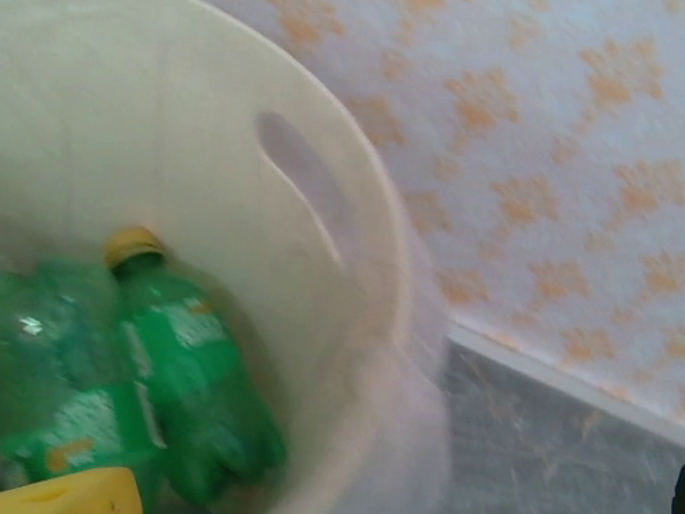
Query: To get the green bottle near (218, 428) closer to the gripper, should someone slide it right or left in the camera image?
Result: right
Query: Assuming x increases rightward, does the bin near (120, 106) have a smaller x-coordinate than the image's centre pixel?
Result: yes
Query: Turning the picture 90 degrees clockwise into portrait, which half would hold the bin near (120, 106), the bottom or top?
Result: top
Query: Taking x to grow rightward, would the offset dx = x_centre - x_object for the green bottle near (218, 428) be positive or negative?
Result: positive
